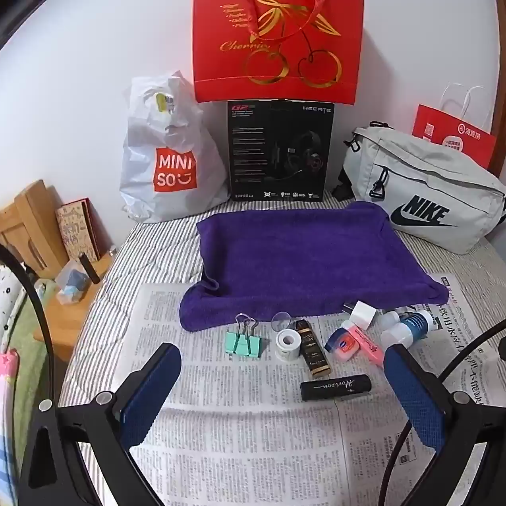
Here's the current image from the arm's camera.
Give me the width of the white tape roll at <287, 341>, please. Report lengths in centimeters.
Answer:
The estimated width of the white tape roll at <287, 341> is 2.7 centimeters.
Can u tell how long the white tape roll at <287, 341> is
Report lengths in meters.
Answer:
Measured along its longest side, the white tape roll at <287, 341> is about 0.039 meters.
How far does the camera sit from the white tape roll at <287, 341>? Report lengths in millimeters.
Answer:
The camera sees the white tape roll at <287, 341> at a depth of 276 millimeters.
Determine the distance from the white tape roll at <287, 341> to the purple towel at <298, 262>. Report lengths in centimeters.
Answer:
The white tape roll at <287, 341> and the purple towel at <298, 262> are 15.1 centimeters apart.
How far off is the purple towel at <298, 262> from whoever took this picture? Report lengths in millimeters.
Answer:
The purple towel at <298, 262> has a depth from the camera of 390 millimeters.
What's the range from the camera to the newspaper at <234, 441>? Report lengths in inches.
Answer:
The newspaper at <234, 441> has a depth from the camera of 8.0 inches.
